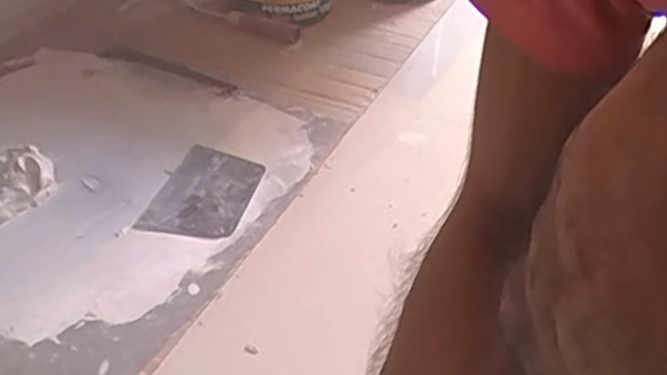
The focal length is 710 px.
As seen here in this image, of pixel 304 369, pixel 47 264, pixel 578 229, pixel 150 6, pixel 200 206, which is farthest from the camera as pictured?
pixel 150 6

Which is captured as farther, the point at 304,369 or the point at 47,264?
the point at 47,264

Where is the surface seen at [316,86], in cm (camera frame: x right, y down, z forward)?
(-2.2, -13.2, 92.4)

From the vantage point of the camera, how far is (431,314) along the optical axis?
36.5 cm

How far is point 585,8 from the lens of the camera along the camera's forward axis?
289mm

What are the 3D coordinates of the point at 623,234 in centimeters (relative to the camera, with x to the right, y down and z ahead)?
(6.8, 1.1, 16.4)

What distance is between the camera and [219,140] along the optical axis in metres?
0.830

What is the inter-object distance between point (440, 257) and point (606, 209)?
209mm

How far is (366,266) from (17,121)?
0.458 meters

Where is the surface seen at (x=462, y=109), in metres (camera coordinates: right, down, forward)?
(0.164, -0.099, 0.895)

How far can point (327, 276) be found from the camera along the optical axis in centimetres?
69.5

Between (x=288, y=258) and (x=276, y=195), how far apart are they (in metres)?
0.087

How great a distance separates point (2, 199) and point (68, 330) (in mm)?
183

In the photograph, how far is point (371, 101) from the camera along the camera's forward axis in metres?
0.917

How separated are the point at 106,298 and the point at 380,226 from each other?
11.24 inches

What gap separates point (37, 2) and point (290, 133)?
0.475m

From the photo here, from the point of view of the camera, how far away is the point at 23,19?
1025 mm

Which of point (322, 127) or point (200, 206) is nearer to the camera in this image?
point (200, 206)

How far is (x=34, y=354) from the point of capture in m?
0.606

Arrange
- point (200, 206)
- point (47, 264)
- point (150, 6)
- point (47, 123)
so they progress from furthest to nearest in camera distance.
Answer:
1. point (150, 6)
2. point (47, 123)
3. point (200, 206)
4. point (47, 264)

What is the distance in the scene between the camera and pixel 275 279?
27.01 inches

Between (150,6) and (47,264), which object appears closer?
(47,264)

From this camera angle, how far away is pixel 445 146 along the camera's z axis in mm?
851
